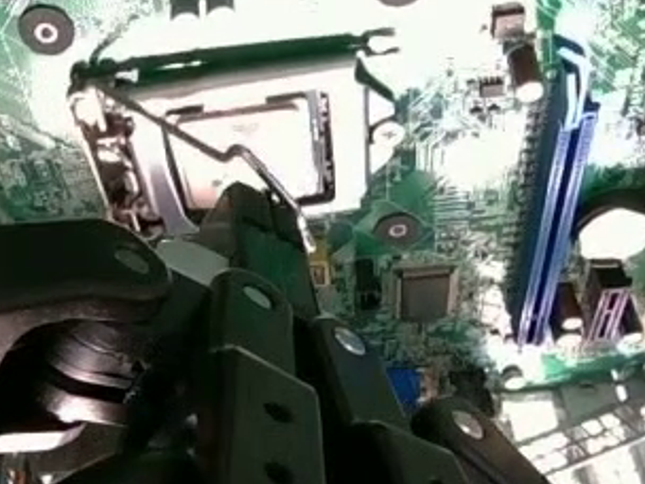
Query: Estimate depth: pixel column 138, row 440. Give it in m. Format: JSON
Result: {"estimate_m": 0.109}
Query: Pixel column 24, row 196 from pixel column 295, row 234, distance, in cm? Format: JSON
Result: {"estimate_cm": 9.5}
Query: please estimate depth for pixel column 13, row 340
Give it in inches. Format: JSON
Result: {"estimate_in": 3.8}
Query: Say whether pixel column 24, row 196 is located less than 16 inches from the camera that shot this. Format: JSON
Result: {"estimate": true}
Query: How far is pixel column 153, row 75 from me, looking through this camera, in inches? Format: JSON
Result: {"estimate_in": 7.5}
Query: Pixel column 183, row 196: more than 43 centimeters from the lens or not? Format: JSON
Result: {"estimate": false}
